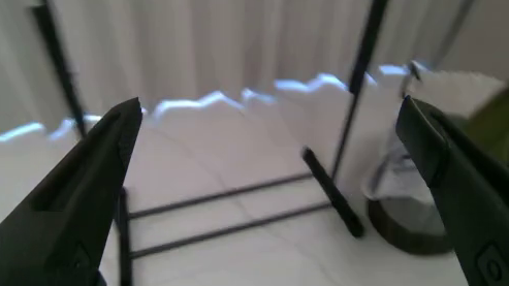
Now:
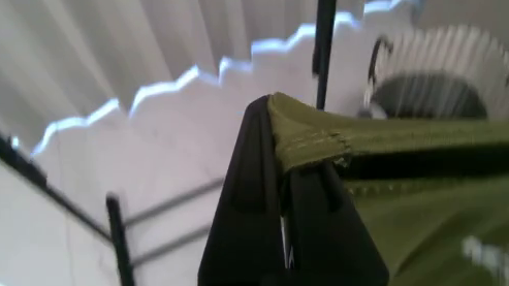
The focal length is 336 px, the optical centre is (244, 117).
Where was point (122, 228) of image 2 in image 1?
[127, 219]
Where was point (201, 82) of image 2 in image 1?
[225, 105]
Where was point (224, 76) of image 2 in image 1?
[248, 104]
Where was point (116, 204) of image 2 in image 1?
[125, 196]
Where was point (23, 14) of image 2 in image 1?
[87, 3]
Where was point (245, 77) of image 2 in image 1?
[268, 108]
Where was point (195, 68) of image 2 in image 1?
[220, 92]
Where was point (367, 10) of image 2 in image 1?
[383, 71]
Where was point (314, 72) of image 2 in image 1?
[348, 86]
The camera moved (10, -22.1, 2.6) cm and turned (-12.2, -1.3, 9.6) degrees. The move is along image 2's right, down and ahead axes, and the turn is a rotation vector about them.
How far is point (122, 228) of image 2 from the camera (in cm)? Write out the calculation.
Match in image 1: (127, 219)
Lens distortion: small
Corrected for the turn = (127, 219) rotated by (12.2, 1.3, -9.6) degrees = (152, 161)
Shift in y = 161 - 228 = -67 px
Pixels from centre = 161 - 117 = 44 px
Depth = (focal length × move down - pixels from centre × move ahead) / shift = (336 × (-22.1) - 44 × 2.6) / (-67) = (-7425.6 - 114.4) / (-67) = -7540 / (-67) = 112.5 cm
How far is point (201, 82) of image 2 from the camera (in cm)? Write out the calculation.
Match in image 1: (225, 105)
Lens distortion: small
Corrected for the turn = (225, 105) rotated by (12.2, 1.3, -9.6) degrees = (224, 35)
Shift in y = 35 - 82 = -47 px
Pixels from centre = 35 - 117 = -82 px
Depth = (focal length × move down - pixels from centre × move ahead) / shift = (336 × (-22.1) - (-82) × 2.6) / (-47) = (-7425.6 - (-213.2)) / (-47) = -7212.4 / (-47) = 153.5 cm
